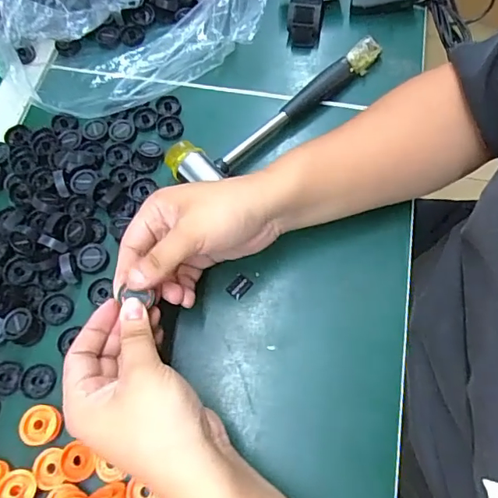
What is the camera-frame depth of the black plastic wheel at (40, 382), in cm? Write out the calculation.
Edges: (38, 364), (38, 400)
Actual size across the view ≈ 2.8 cm
Size in the image = 400 - 364 = 36 px
Focal length ≈ 480 px
Depth = focal length × actual size / size in the image = 480 × 2.8 / 36 = 37.3 cm
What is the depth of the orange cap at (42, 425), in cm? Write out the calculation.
Edges: (18, 425), (62, 425)
Actual size across the view ≈ 3.2 cm
Size in the image = 62 - 18 = 44 px
Depth = focal length × actual size / size in the image = 480 × 3.2 / 44 = 34.9 cm
